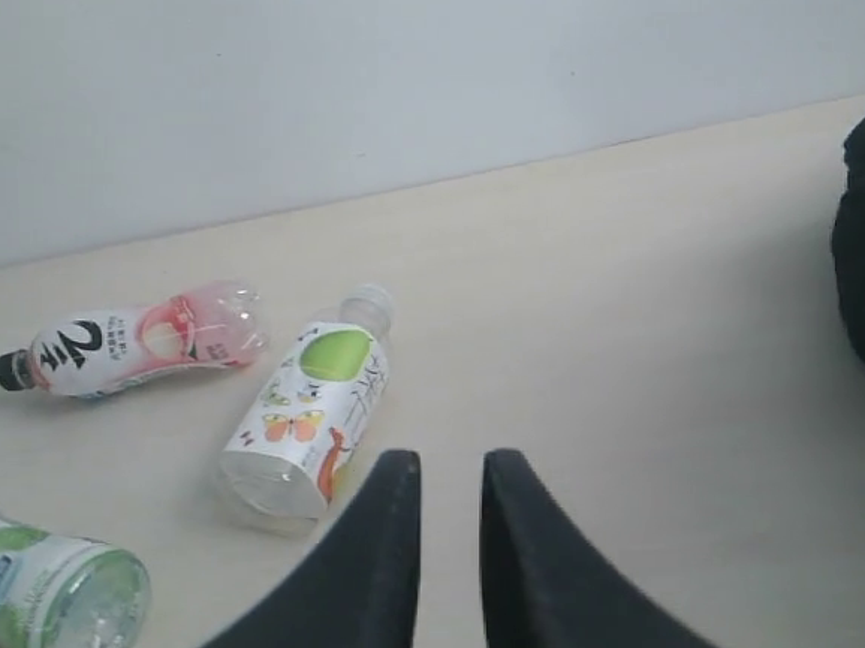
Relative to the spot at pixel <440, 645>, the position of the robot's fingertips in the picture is higher.
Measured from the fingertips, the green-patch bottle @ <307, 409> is 336 mm away.
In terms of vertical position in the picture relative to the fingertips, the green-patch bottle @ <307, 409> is further up.
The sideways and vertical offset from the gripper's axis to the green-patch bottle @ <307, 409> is 83 mm to the left and 143 mm down.
